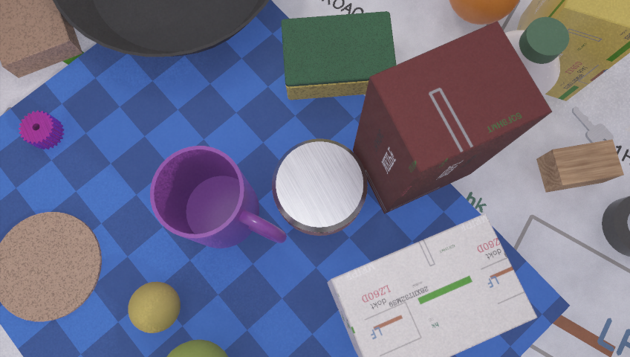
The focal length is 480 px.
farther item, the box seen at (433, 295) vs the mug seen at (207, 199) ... The mug.
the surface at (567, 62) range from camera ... 16.4in.
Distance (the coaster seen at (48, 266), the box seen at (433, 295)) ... 14.0in.
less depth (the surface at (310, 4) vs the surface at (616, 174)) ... The surface at (616, 174).
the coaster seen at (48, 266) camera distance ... 17.3in.
